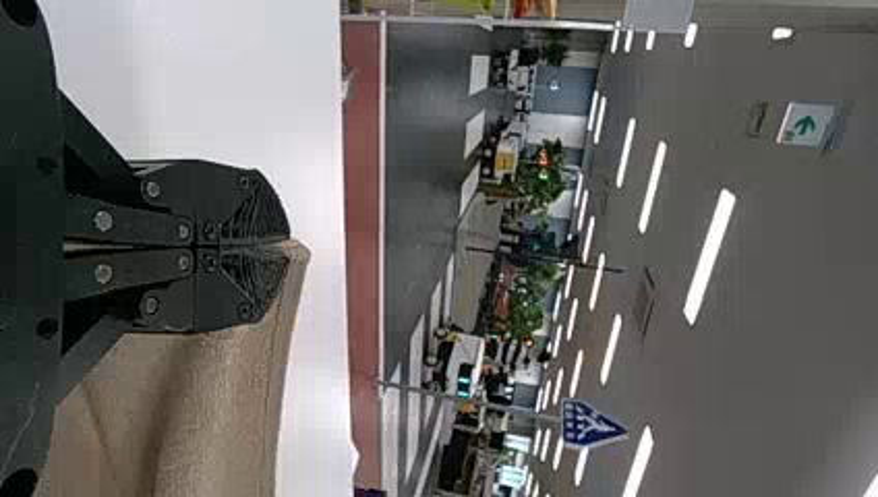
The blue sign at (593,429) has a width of 0.43m.
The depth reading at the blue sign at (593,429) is 3.34m.
